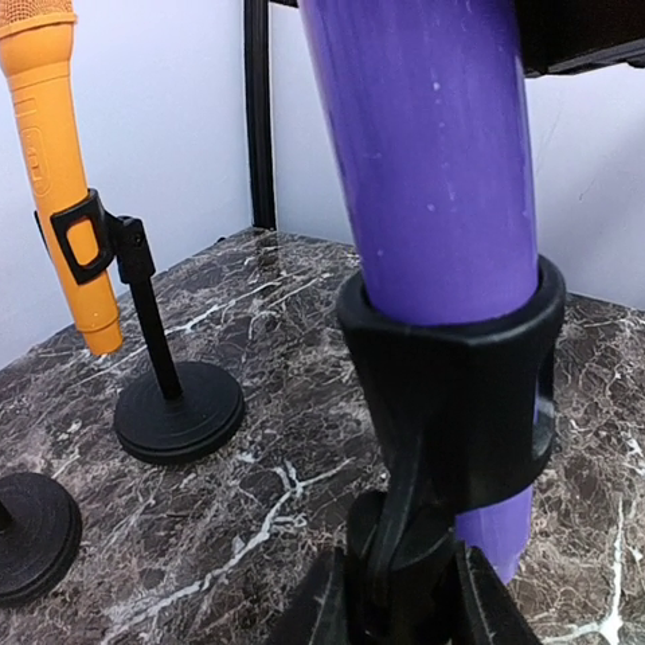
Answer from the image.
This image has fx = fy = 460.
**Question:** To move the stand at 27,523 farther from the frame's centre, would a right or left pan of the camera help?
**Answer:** right

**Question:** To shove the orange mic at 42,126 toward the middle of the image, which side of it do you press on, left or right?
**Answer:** left

